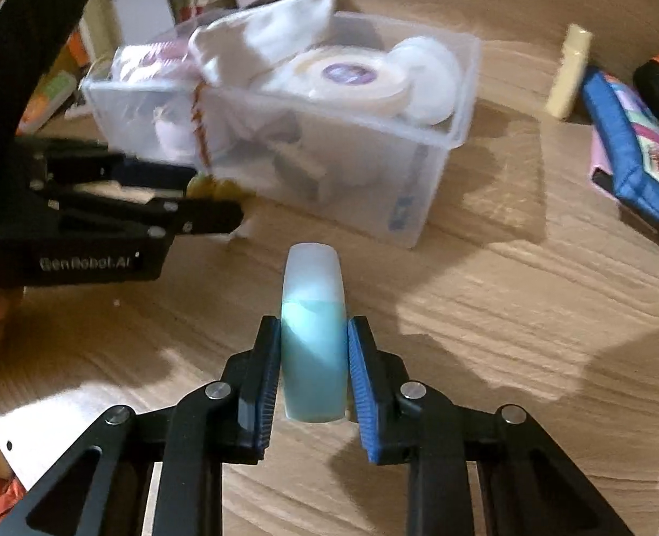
<question>how far away is the spot at <243, 511> from the camera in this shot</question>
<answer>About 10.4 cm.</answer>
<question>Tell me the distance from the viewpoint to the spot at <195, 330>.</question>
<answer>About 14.9 cm.</answer>
<question>I'm trying to figure out how much farther back the spot at <566, 193> is than the spot at <285, 101>. Any idea?</question>
<answer>About 7.2 cm.</answer>
<question>The spot at <296, 175> — depth?</question>
<answer>About 16.5 cm.</answer>
